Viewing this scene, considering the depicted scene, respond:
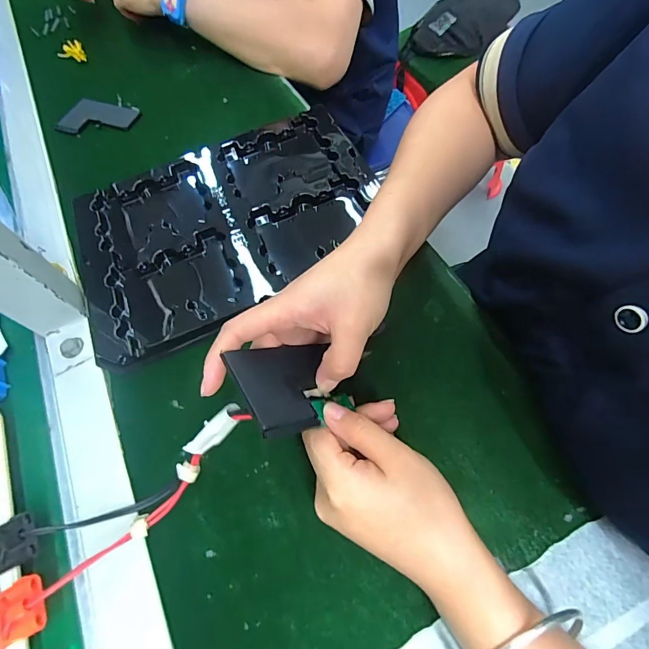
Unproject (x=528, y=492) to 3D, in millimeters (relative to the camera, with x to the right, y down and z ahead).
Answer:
(131, 108, 258)

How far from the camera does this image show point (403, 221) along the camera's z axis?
0.245 m

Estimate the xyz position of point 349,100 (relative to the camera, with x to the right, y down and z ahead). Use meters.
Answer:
(0.044, -0.406, 0.687)

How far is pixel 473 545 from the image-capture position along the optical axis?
199 mm

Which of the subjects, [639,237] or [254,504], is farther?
[254,504]

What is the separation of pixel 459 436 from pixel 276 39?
47.1 cm

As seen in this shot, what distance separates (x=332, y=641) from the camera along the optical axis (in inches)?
9.20

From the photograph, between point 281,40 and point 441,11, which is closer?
point 281,40

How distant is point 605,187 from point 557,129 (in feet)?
0.192

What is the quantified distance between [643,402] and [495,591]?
112mm

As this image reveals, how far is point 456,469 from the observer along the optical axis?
10.59 inches

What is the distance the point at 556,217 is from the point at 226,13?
1.483ft

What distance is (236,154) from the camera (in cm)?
41.2

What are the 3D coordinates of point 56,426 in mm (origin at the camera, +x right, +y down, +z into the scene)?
(-215, 81, 303)

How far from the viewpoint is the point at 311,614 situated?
24.1 cm

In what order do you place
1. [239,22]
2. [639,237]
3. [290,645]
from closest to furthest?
1. [639,237]
2. [290,645]
3. [239,22]

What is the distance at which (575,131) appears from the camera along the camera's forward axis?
21.1 centimetres

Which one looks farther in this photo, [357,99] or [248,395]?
[357,99]

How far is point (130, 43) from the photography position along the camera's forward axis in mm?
535

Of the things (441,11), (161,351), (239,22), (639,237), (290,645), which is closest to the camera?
(639,237)

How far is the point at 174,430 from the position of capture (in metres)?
0.293

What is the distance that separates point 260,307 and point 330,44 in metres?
0.408

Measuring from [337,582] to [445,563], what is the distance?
0.274 feet
